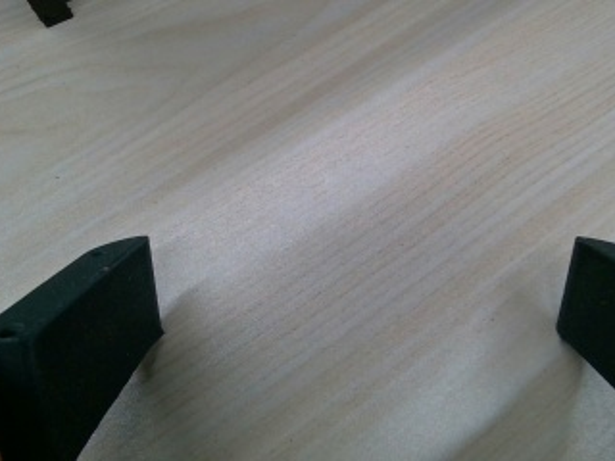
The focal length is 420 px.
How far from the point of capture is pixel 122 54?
20.7 cm

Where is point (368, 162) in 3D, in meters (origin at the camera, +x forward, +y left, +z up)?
(0.172, -0.025, 0.028)

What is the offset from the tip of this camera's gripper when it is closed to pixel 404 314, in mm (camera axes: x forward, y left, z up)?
(27, -20, -21)

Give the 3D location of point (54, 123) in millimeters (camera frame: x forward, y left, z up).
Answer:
(186, 111, 47)

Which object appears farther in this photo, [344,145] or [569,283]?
[344,145]

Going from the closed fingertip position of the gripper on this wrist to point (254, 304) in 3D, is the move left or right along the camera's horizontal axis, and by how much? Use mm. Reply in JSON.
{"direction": "left", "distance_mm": 31}

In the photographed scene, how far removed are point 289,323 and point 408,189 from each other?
2.79 inches

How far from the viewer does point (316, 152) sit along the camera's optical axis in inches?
6.89

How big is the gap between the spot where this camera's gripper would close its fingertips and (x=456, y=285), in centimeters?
5.2

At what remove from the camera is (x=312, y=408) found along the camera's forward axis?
5.01 inches

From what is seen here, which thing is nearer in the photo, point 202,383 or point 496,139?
point 202,383

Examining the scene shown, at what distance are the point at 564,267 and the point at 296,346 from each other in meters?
0.099

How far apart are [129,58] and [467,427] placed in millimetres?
213

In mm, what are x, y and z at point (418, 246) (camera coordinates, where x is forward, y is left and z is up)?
(153, -41, -6)

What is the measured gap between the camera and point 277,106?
0.619 feet

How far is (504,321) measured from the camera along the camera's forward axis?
13.8 cm

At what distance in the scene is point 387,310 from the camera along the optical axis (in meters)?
0.141

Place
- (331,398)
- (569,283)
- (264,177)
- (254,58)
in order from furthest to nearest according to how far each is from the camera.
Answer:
(254,58) → (264,177) → (331,398) → (569,283)

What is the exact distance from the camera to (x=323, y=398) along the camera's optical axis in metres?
0.129

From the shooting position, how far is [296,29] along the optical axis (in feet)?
0.706

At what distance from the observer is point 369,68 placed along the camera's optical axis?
0.202 metres

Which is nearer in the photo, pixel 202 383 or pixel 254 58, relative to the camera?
pixel 202 383

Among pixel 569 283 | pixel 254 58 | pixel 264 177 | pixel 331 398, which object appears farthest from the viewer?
pixel 254 58

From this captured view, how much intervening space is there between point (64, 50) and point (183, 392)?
180 millimetres

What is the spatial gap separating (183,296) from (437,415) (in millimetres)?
91

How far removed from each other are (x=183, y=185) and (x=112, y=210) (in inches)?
1.12

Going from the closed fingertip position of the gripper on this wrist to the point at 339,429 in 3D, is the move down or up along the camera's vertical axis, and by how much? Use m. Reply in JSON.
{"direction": "down", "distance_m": 0.052}
